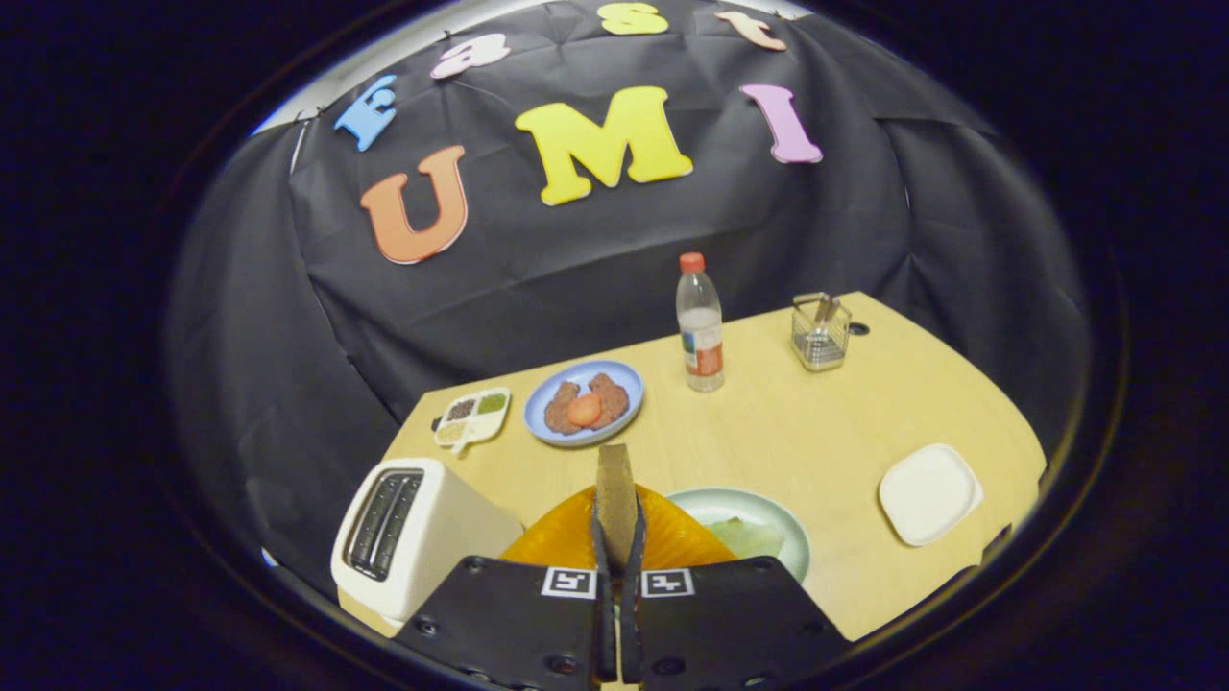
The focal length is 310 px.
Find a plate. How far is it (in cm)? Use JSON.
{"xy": [587, 370], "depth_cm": 60.2}
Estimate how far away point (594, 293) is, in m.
0.75
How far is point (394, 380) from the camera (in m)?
0.77
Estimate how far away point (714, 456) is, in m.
0.37
